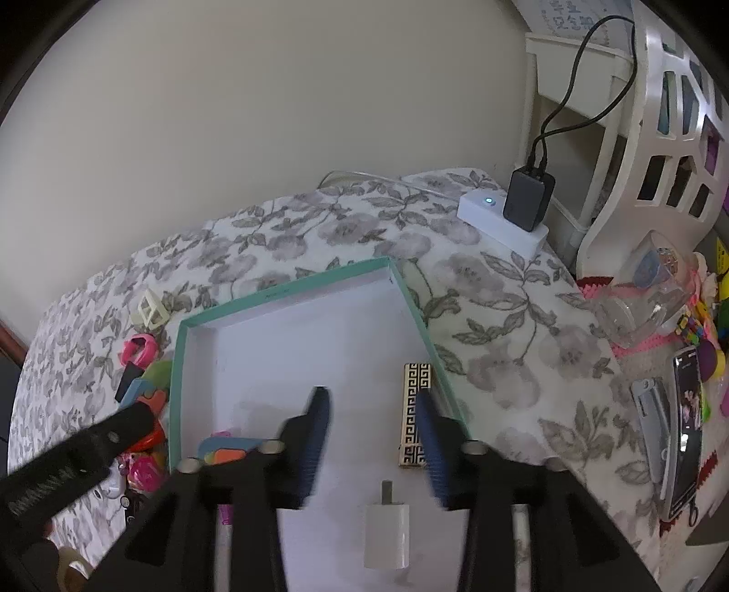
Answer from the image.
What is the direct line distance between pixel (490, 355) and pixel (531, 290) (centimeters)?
My estimate is 9.7 centimeters.
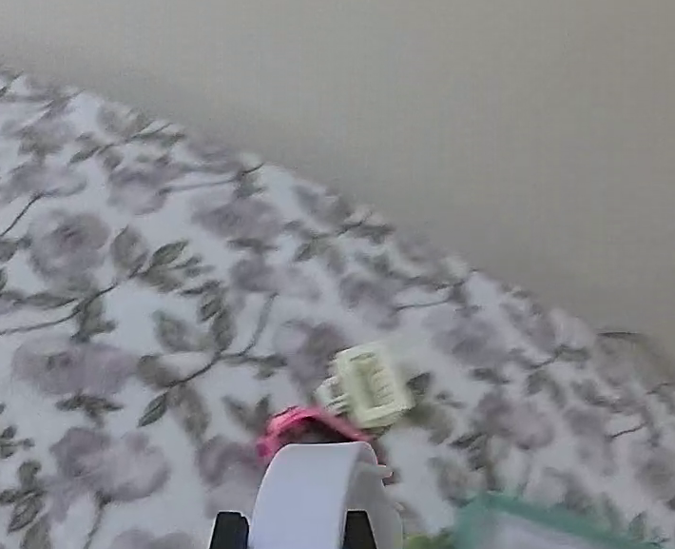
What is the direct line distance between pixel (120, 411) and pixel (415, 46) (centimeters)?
My estimate is 37.2 centimeters.
